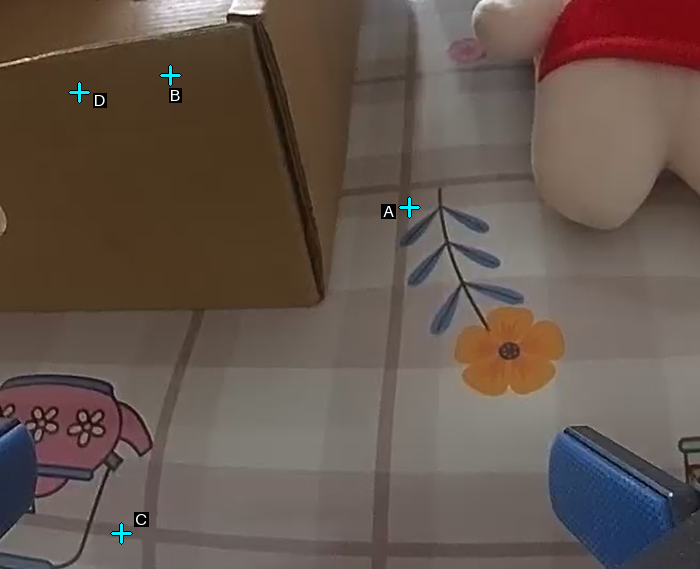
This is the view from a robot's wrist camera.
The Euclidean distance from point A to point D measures 139 millimeters.
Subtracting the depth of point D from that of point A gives 99 millimeters.
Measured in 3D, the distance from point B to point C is 138 millimeters.
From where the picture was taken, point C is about 232 millimeters away.
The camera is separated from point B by 199 millimeters.
